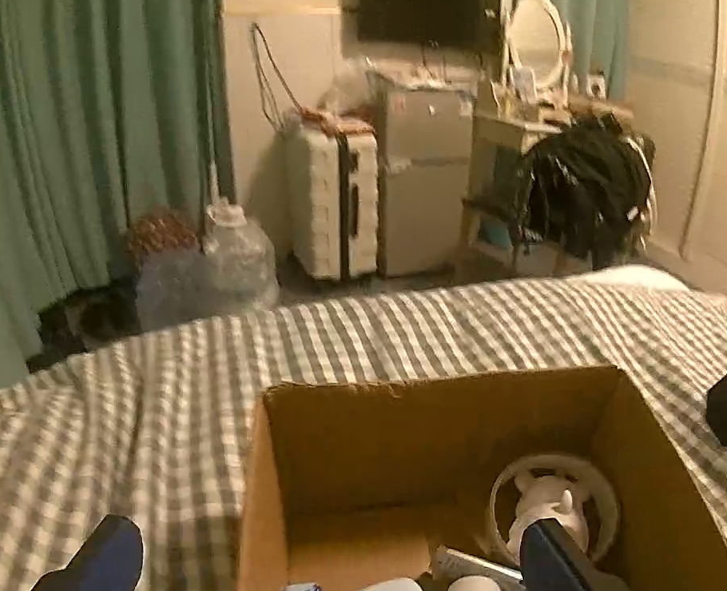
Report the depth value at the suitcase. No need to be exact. Approx. 182 cm
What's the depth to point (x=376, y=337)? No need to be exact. Approx. 47 cm
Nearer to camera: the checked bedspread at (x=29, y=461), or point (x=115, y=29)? The checked bedspread at (x=29, y=461)
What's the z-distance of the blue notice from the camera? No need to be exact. Not in view
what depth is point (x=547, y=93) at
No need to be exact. Approx. 223 cm
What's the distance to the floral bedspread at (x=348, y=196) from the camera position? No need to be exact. Floral bedspread not visible
